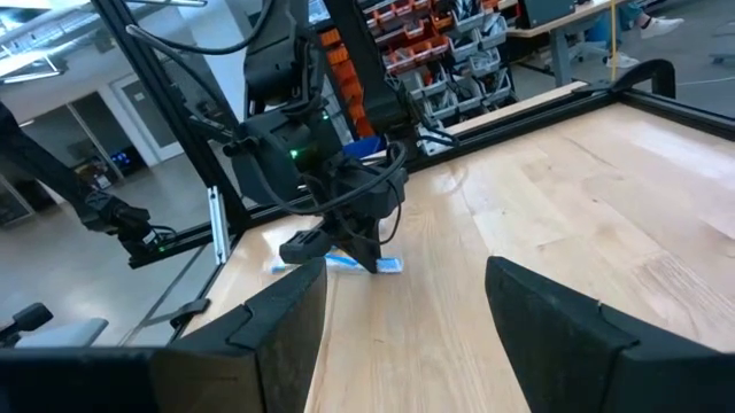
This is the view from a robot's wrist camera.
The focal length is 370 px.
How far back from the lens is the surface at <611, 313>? 6.9 centimeters
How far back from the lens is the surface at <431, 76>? 213.1 centimeters
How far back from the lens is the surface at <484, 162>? 60.7 centimeters
